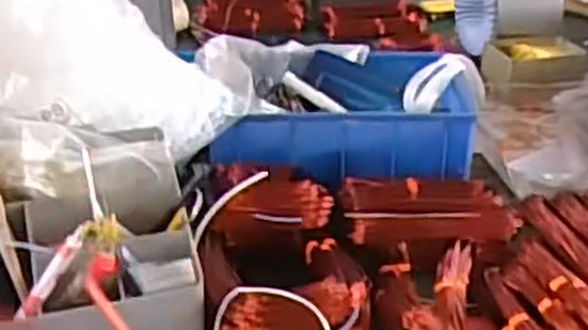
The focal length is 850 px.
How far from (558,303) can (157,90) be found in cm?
41.4

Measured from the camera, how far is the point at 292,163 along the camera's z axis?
0.902 metres

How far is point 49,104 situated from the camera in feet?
2.462

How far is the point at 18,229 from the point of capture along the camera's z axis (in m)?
0.687

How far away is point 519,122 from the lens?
1081mm

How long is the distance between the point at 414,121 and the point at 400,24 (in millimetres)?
536

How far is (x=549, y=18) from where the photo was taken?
1.209 metres

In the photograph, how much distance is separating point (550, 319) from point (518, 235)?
0.131 meters

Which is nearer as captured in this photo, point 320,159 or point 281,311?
point 281,311

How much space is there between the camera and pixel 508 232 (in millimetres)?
758

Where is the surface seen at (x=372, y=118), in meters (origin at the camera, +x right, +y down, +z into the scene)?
(0.083, -0.049, 0.892)

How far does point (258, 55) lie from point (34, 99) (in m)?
0.346

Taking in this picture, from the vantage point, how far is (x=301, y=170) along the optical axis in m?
0.904

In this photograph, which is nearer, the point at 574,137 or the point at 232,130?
the point at 232,130

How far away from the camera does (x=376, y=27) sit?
1.389 meters

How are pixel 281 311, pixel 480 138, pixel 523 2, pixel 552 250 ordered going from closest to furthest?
pixel 281 311
pixel 552 250
pixel 480 138
pixel 523 2

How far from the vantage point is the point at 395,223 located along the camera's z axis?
2.461ft

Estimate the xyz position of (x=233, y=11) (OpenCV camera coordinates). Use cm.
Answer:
(-9.4, -24.2, 136.9)

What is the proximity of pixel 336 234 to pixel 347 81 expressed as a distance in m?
0.339

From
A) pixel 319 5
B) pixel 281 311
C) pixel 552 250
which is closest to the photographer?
pixel 281 311

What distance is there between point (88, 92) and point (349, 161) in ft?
0.940

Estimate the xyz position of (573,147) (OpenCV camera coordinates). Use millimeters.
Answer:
(328, -21, 976)

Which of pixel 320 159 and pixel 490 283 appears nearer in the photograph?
pixel 490 283
